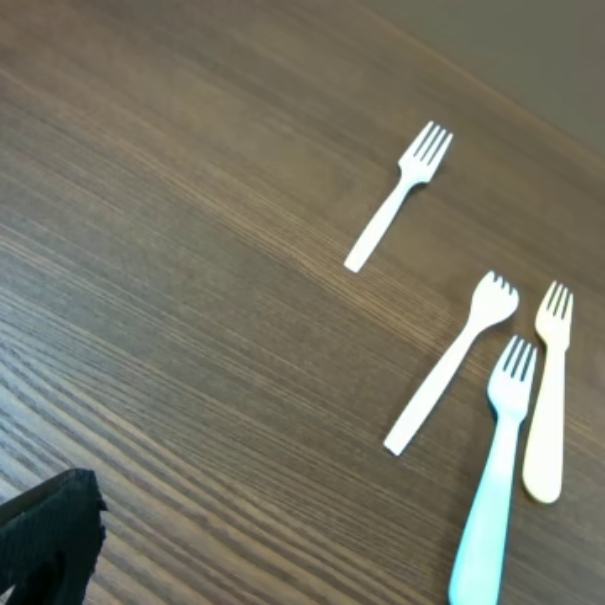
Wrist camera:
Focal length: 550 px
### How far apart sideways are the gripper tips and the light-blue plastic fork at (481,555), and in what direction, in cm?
Right by 5.2cm.

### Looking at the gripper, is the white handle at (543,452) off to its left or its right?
Right.

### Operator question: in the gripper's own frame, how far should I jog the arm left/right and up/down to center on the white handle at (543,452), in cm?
Right by 9.5cm / down by 12.4cm.

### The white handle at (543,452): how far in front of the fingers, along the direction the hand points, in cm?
15.2cm.

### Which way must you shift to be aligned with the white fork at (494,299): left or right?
Right.

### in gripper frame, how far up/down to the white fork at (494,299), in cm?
Down by 7.3cm.

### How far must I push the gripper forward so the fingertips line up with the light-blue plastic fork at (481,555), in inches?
3.7in.

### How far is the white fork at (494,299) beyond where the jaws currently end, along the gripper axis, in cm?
23.2cm.

